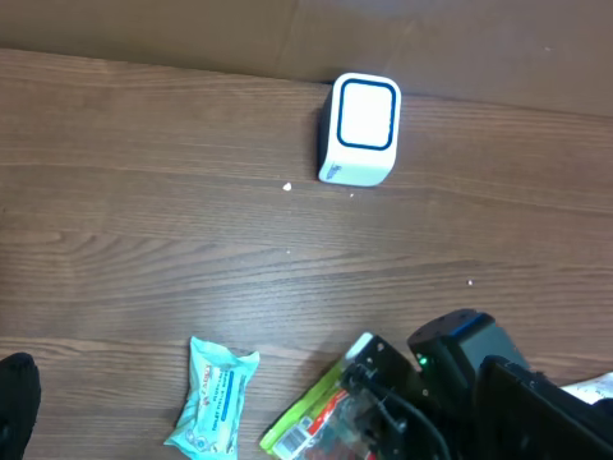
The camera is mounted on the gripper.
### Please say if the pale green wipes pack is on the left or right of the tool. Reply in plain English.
In this image, the pale green wipes pack sits on the gripper's left.

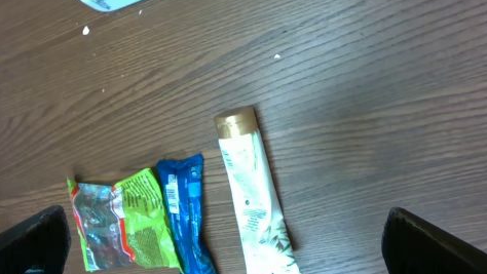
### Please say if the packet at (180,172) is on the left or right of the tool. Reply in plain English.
In this image, the packet at (180,172) sits on the gripper's left.

